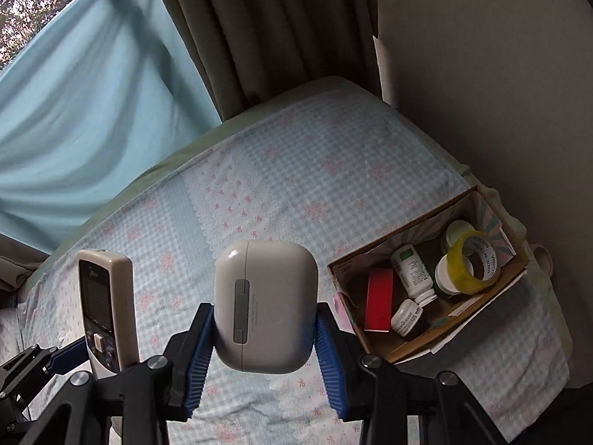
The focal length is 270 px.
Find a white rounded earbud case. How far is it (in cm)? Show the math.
Location: (267, 280)
Edge pixels: (214, 304), (316, 309)
Span in pixels = sqrt((316 - 214)^2 + (309 - 304)^2) = 102 px
Physical span: about 4.1 cm
Distance = focal length * physical span / span in pixels = 270 * 4.1 / 102 = 10.9 cm
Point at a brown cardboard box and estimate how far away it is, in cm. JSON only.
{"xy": [422, 229], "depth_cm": 39.2}
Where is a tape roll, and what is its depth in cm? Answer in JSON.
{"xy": [473, 242], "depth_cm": 34.5}
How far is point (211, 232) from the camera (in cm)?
60.4
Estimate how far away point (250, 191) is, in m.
0.615
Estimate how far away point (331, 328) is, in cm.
9.8
